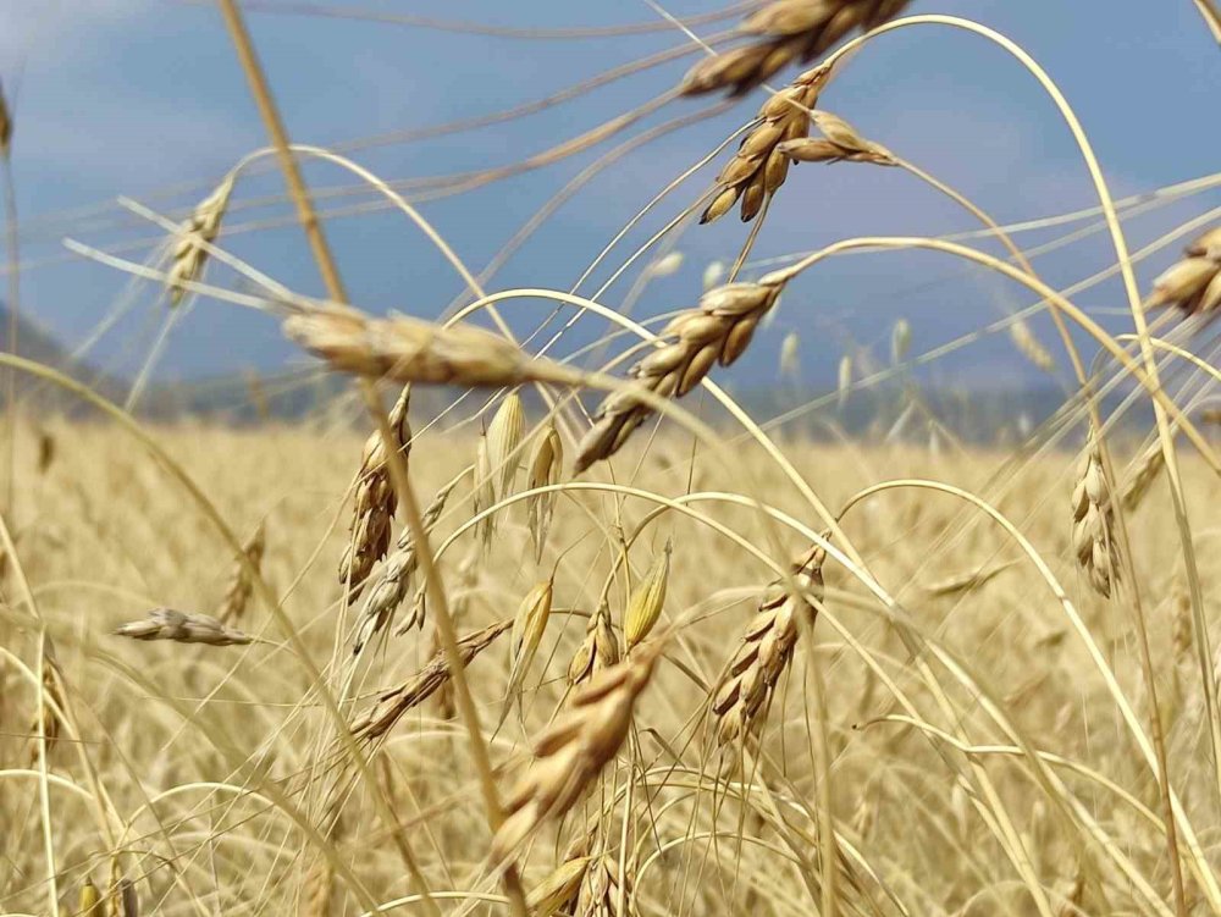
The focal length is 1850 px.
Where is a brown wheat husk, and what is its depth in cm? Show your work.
Position in the image: (375, 501)
Opposite edges: (348, 601), (407, 386)
Size in pixels = sqrt((407 - 348)^2 + (601 - 386)^2) = 223 px
Actual size: about 6.5 cm
Distance from the camera = focal length * actual size / size in pixels = 1850 * 6.5 / 223 = 53.9 cm
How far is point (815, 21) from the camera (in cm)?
39.0
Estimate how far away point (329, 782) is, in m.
0.552
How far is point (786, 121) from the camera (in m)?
0.509
